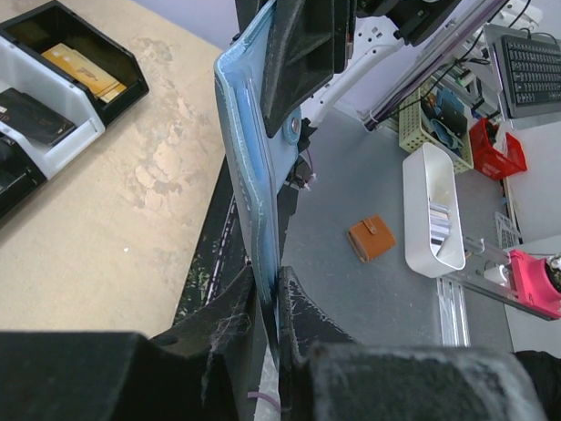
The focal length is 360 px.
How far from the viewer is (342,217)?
75.2 cm

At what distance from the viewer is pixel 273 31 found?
0.17 m

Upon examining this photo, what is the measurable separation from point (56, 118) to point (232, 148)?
1.871ft

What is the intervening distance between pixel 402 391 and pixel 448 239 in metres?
0.86

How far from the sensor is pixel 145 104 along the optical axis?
0.65 meters

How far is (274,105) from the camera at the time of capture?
164mm

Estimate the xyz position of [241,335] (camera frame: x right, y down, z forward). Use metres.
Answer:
(-0.010, 0.032, 0.091)

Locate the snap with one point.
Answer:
[293,128]

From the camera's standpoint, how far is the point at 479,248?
90.0 centimetres

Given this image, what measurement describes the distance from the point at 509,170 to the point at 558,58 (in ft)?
8.11

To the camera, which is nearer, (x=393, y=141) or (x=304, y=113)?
(x=304, y=113)

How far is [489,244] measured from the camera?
36.78 inches

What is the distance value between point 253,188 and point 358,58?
1.663ft

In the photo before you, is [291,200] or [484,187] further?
[484,187]

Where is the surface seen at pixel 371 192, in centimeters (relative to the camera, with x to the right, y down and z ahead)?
(21.3, -4.2, 83.0)

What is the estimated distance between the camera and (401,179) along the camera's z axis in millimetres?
910

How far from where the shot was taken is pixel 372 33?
527 mm

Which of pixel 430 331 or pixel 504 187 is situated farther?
pixel 504 187
